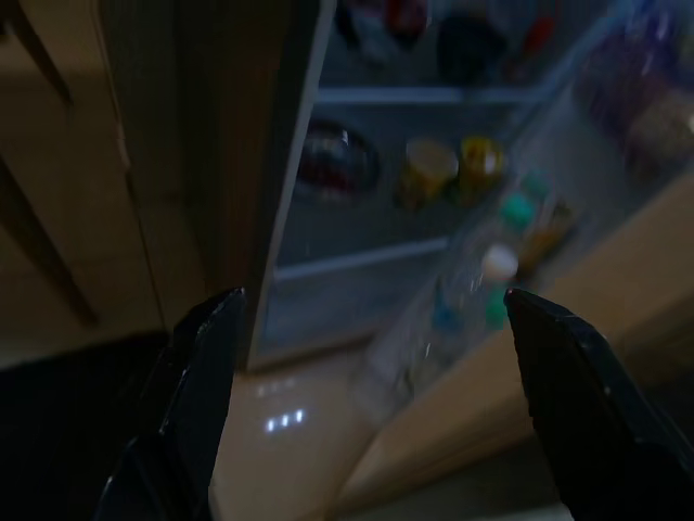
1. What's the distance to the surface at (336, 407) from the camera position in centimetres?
Seen from the camera, the surface at (336, 407) lies at a depth of 84 centimetres.
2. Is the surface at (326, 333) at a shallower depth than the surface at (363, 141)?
no
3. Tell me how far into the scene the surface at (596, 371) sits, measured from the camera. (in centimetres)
The camera sees the surface at (596, 371) at a depth of 7 centimetres.
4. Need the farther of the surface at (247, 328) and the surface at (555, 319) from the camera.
Comparing how far the surface at (247, 328) and the surface at (555, 319) are from the camera, the farther is the surface at (247, 328).
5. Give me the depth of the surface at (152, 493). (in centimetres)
The surface at (152, 493) has a depth from the camera of 6 centimetres.
